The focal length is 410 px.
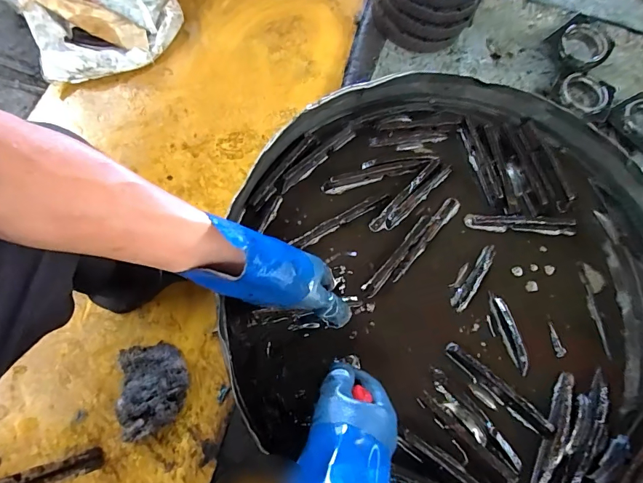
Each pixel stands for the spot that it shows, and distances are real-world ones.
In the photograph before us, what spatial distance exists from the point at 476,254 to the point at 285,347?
275mm

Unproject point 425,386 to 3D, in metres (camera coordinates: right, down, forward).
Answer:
(0.120, 0.166, 0.466)

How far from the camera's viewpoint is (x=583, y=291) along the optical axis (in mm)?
523

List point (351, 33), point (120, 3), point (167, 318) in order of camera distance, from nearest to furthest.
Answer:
point (167, 318)
point (120, 3)
point (351, 33)

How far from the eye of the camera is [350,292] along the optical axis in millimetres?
507

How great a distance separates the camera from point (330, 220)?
0.535m

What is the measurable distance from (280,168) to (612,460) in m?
0.518

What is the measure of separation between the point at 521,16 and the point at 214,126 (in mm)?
900

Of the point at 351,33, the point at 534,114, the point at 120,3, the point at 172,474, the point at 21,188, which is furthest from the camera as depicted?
the point at 351,33

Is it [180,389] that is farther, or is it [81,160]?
[180,389]

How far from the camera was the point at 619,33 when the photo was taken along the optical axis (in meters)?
1.093

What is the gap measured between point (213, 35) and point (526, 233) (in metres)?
0.989

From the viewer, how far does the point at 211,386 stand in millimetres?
796

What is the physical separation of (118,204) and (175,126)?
762 millimetres

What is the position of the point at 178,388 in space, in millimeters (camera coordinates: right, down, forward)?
(-267, 274, 760)

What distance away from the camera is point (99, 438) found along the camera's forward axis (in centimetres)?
75.3

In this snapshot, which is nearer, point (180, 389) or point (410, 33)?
point (180, 389)

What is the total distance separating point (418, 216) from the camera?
21.57 inches

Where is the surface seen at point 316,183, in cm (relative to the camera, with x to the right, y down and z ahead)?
(-0.7, -8.0, 56.4)

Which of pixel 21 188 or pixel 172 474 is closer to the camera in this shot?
pixel 21 188

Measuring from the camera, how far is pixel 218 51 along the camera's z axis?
3.655 ft

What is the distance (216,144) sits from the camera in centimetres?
99.6

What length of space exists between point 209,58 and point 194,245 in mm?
904
